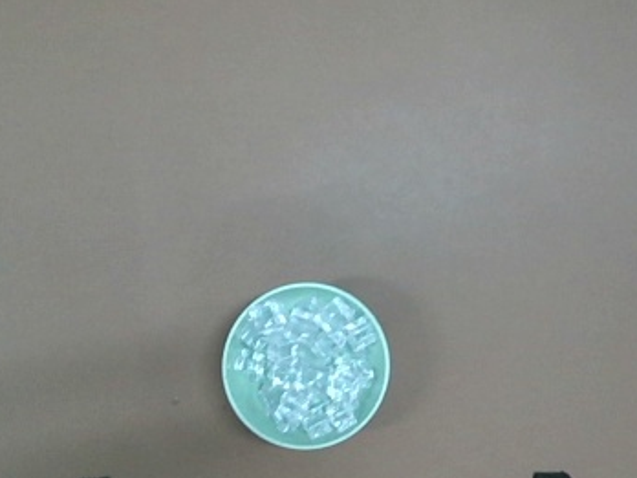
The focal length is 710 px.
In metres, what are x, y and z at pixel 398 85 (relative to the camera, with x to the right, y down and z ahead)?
(0.072, -0.137, 0.627)

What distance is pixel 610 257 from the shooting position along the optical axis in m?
0.63

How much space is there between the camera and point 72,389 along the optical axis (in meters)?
0.63

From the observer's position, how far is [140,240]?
629 mm

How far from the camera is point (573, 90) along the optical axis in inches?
24.64

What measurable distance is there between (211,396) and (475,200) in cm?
29.0

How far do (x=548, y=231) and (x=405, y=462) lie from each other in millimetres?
243

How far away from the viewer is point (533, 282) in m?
0.63

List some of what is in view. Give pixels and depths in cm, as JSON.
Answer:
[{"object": "bowl", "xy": [235, 370], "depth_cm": 58.8}]

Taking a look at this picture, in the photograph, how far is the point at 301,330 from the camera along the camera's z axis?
588 millimetres

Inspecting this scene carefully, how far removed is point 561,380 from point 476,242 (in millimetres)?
146

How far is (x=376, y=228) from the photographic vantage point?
627 millimetres

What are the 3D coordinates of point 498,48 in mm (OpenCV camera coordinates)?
(163, -172, 626)

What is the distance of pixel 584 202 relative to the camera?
626mm
